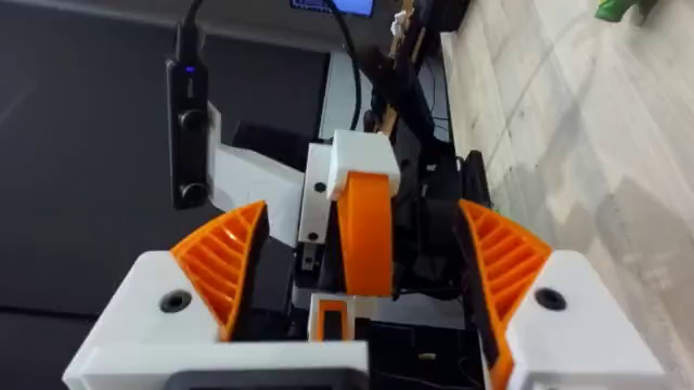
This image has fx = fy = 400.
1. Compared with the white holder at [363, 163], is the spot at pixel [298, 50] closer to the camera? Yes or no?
no
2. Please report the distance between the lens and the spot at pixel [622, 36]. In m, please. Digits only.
0.266
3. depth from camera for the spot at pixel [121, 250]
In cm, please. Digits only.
224.8
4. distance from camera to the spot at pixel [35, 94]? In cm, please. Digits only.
276.7
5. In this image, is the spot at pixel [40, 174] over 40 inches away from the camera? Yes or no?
yes
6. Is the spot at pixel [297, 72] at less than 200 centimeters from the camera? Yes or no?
no
